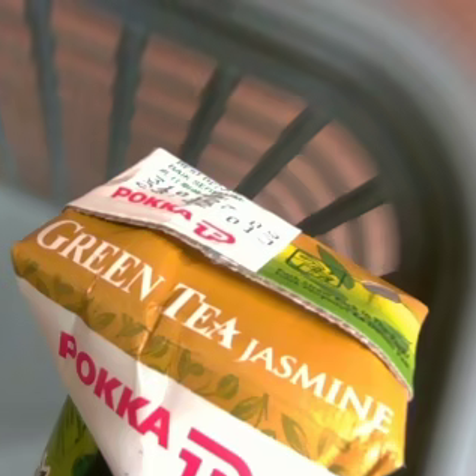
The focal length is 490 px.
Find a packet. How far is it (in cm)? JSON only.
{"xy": [231, 340], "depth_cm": 6.8}
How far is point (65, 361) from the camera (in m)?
0.076
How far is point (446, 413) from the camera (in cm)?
12.5
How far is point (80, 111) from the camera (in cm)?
22.3
